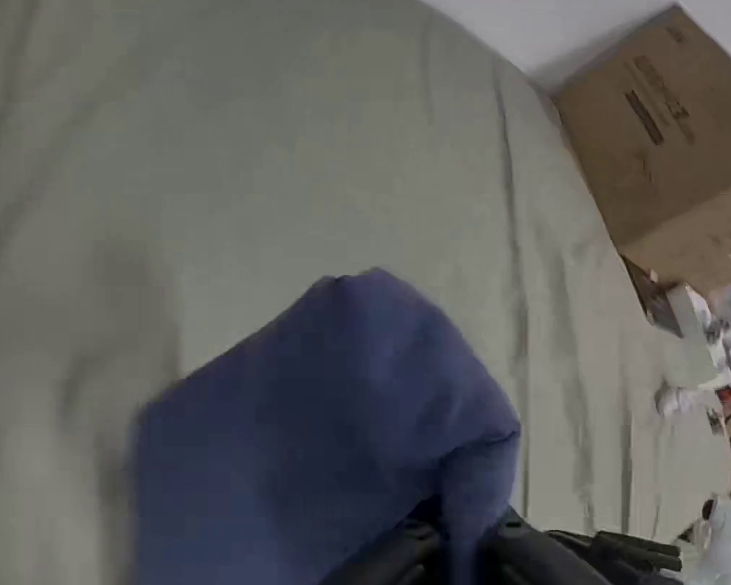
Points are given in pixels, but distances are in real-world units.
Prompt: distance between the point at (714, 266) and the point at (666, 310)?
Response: 18.3 cm

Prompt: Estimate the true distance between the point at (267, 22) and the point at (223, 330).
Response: 44.4 cm

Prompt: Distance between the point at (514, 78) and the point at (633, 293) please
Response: 67.9 cm

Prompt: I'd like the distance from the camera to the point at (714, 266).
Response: 80.0 cm

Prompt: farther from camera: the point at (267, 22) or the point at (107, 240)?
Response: The point at (267, 22)

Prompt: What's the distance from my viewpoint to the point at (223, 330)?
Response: 28.8 cm

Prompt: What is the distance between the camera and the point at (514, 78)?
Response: 101.0 cm

